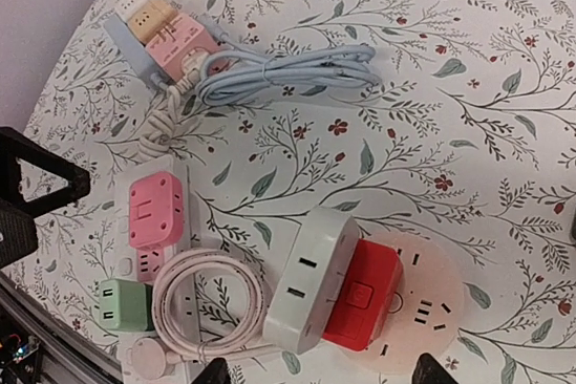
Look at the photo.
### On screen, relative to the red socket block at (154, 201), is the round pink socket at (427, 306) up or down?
down

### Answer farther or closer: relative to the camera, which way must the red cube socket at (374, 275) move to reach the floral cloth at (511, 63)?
farther

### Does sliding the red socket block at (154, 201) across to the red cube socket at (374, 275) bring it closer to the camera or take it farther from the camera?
closer

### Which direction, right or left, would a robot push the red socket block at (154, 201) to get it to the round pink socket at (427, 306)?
right

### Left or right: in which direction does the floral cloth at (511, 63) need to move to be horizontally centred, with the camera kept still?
left

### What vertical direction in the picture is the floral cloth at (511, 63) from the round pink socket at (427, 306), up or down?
up

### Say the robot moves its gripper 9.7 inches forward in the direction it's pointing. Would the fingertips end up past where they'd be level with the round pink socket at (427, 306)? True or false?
true

